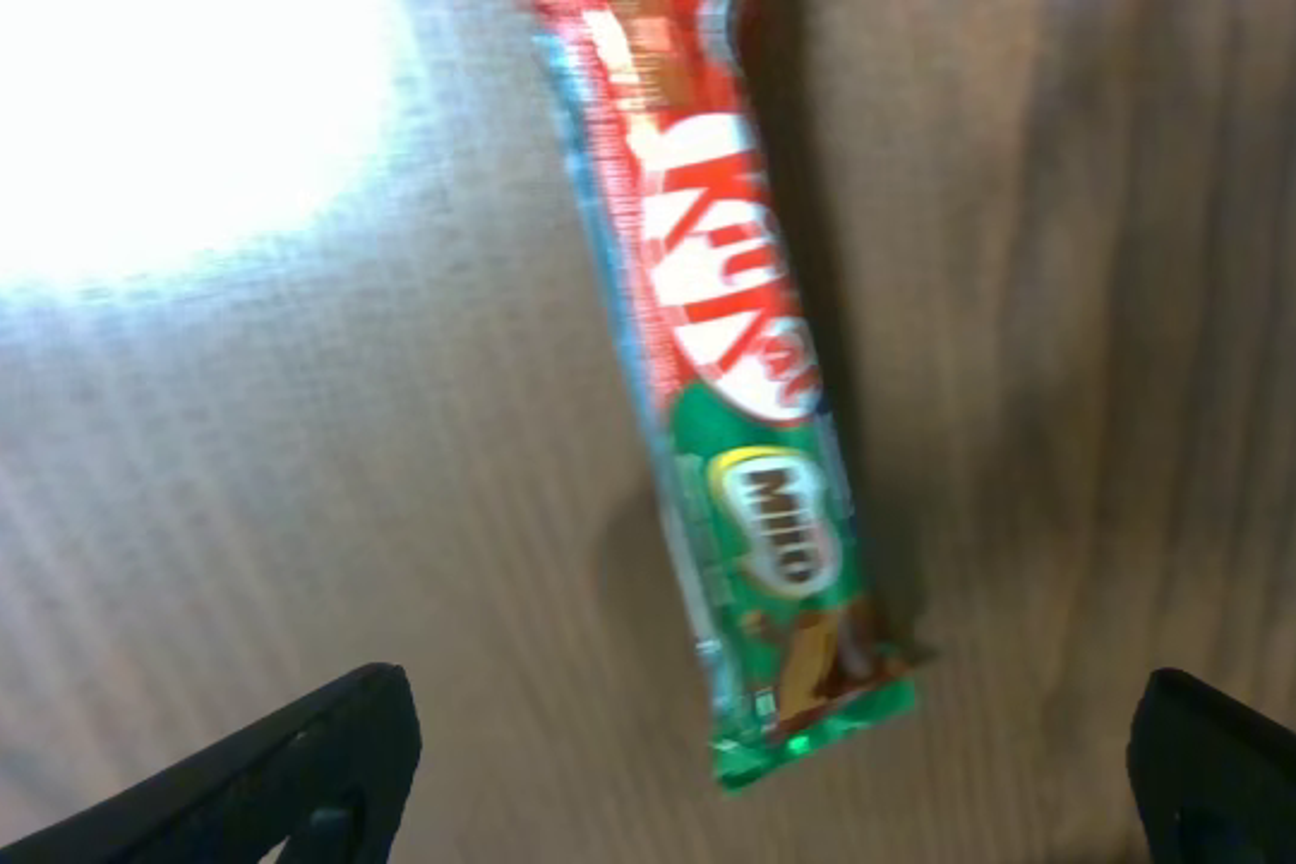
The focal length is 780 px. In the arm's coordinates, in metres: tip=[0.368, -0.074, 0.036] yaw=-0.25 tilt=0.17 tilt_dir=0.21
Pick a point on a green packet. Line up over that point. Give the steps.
Green packet: pixel (800, 663)
Going straight down, the gripper lands at: (737, 599)
Gap right in the picture ≈ 0.010 m
Gap up in the picture ≈ -0.013 m
Picture right, in the arm's axes = (cos(yaw), sin(yaw)) = (cos(-0.25), sin(-0.25)) = (0.969, -0.247)
Picture up, in the arm's axes = (-sin(yaw), cos(yaw)) = (0.247, 0.969)
Move = gap right × picture right + gap up × picture up = 0.010 × (0.969, -0.247) + (-0.013) × (0.247, 0.969) = (0.006, -0.015) m
Goal = tip + move = (0.368, -0.074) + (0.006, -0.015) = (0.374, -0.089) m
Distance to move = √(0.006² + (-0.015)²) = 0.016 m
Lined up before moving (within 0.02 m)? 0.016 < 0.02, so yes
